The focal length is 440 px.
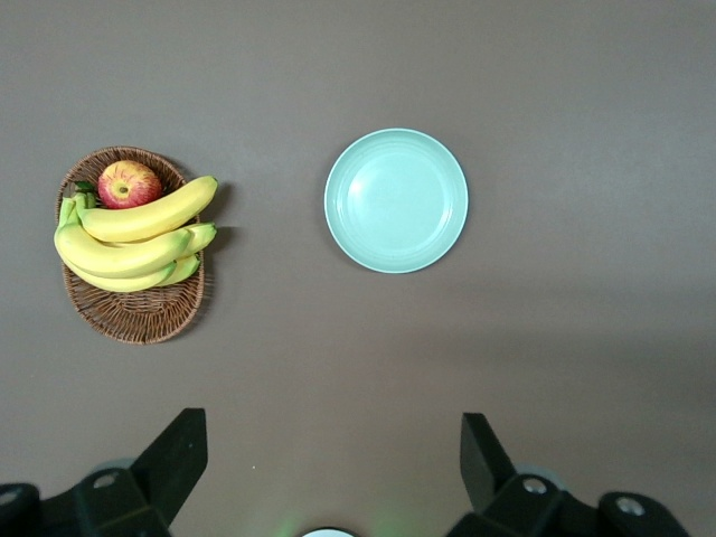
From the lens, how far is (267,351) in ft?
2.17

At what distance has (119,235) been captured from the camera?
1.791 ft

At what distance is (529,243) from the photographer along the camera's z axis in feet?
2.07

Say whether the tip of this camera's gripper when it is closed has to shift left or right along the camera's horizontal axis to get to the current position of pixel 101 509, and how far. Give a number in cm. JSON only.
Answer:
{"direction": "left", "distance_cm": 4.6}

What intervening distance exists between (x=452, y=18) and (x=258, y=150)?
0.32m

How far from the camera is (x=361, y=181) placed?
0.62 metres

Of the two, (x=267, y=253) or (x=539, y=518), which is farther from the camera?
(x=267, y=253)

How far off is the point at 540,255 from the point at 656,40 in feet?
1.08

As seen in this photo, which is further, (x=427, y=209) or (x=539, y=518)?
(x=427, y=209)

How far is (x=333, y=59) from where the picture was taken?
0.60m

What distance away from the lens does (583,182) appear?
620mm

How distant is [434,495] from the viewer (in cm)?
68.8

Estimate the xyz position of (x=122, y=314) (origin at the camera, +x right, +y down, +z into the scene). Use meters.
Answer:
(-0.356, 0.062, 0.642)

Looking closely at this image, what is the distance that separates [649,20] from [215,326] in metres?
0.75

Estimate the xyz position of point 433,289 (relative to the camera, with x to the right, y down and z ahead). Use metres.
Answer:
(0.106, 0.024, 0.643)

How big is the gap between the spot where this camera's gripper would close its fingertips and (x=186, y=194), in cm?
48.4

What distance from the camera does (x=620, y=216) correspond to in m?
0.63

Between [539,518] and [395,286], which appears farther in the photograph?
[395,286]

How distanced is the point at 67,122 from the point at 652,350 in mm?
927

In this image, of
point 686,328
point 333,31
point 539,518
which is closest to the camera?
point 539,518

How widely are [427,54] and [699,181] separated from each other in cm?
43.0

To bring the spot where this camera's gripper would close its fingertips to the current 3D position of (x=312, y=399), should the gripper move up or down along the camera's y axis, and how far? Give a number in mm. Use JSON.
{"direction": "down", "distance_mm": 133}

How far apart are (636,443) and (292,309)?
0.57m

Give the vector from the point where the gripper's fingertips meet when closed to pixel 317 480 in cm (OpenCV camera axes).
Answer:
(-6.0, 26.8, 52.3)

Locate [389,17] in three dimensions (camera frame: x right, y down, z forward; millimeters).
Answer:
(39, -352, 592)

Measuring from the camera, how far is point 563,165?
616 millimetres

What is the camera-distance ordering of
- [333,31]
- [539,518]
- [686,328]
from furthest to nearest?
[686,328]
[333,31]
[539,518]
